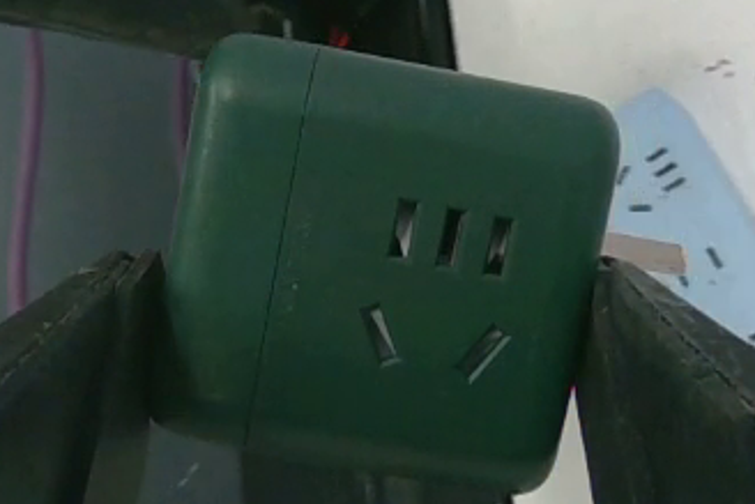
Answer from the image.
more distant of the blue power strip at (x=675, y=203) / the green plug cube at (x=397, y=185): The blue power strip
required jaw opening for the green plug cube at (x=397, y=185): 55 mm
